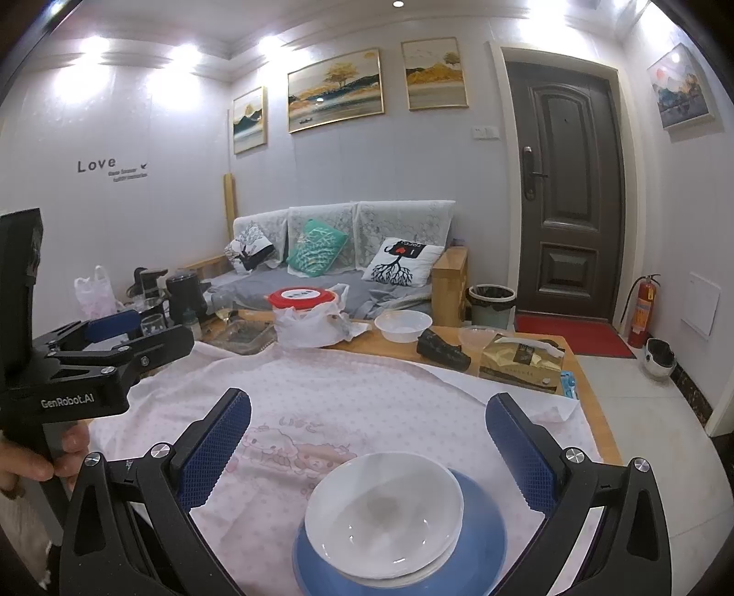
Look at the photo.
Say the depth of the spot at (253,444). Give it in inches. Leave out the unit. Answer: 14.6
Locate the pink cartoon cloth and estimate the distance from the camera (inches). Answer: (344,390), 19.8 inches
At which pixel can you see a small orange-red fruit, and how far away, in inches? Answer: not in the image
